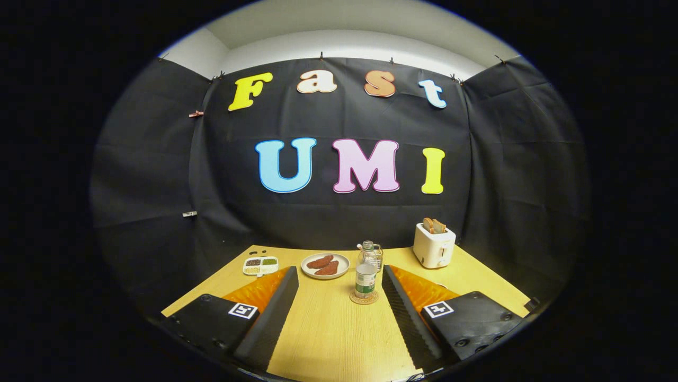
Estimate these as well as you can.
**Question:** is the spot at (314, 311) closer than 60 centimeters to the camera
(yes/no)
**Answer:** yes

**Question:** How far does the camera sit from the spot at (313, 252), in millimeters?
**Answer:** 824 millimeters

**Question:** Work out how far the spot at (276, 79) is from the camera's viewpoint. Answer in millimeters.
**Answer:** 761 millimeters

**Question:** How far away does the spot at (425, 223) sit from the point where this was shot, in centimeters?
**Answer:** 66.6 centimeters

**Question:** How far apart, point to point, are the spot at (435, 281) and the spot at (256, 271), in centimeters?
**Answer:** 67.5 centimeters

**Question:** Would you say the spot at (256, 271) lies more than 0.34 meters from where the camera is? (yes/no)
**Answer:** yes

